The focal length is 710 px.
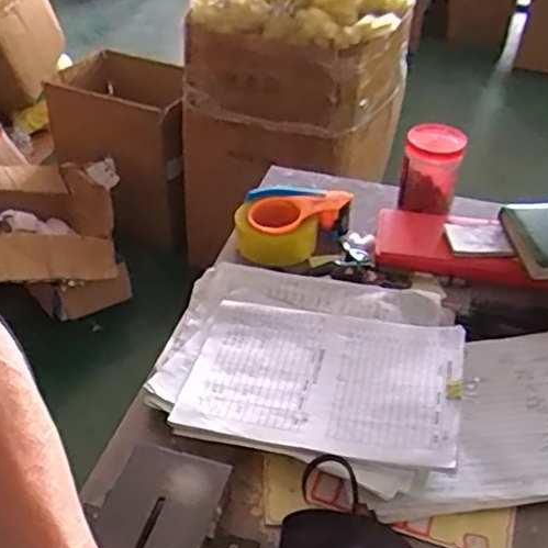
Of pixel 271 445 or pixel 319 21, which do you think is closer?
pixel 271 445

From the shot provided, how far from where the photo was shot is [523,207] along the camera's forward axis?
98.7 cm

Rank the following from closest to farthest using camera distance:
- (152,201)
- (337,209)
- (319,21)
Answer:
1. (337,209)
2. (319,21)
3. (152,201)

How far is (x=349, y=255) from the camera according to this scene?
41.01 inches

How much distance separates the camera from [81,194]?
207.3 centimetres

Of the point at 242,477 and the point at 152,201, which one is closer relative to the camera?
the point at 242,477

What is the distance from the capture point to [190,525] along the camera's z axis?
2.060 ft

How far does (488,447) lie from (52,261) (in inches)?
52.40

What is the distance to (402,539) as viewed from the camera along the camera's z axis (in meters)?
0.655

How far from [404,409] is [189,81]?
4.728 feet

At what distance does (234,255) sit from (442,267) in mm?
298

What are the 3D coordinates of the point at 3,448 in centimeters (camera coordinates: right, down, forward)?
(-13.2, 8.5, 34.1)

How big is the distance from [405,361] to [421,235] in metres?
0.277

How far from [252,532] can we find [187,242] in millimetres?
1480

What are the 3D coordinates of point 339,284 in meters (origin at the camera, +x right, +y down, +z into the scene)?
(0.086, 0.015, 0.932)

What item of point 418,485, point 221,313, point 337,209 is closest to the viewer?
point 418,485

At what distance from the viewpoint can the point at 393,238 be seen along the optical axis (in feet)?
3.396

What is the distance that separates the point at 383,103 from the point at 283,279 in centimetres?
110.1

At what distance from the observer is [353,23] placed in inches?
72.17

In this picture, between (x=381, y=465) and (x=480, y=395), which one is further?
(x=480, y=395)

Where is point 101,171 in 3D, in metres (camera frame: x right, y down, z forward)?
(-0.493, -0.290, 2.046)

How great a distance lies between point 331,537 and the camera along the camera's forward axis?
644mm

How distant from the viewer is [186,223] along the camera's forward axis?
2.086 m
